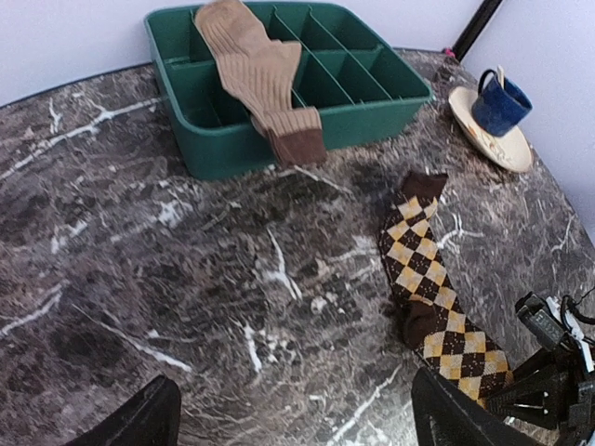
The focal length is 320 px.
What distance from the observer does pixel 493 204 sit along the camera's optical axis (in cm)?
40.3

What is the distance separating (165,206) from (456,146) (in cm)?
42.5

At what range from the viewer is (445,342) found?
27.4 centimetres

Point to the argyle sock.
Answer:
(423,279)

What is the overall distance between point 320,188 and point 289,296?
124 millimetres

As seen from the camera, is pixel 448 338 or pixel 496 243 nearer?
pixel 448 338

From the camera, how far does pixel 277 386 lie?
23.5 centimetres

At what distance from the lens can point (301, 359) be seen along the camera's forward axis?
0.822ft

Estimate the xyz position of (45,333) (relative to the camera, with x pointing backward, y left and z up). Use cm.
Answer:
(-20.4, 20.7, -9.2)

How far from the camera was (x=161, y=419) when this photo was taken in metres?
0.077

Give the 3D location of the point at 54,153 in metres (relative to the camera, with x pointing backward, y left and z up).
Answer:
(-0.281, 0.260, 0.078)

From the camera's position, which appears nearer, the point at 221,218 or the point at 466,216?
the point at 221,218

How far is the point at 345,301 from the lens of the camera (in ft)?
0.932

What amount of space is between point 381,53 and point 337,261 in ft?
0.990

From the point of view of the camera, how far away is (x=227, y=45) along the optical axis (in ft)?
1.092

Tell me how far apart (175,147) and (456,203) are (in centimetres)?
35.1

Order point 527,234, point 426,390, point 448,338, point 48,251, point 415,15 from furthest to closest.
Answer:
1. point 415,15
2. point 527,234
3. point 448,338
4. point 48,251
5. point 426,390

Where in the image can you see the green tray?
(372, 102)

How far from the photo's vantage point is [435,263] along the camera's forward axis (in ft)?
1.047
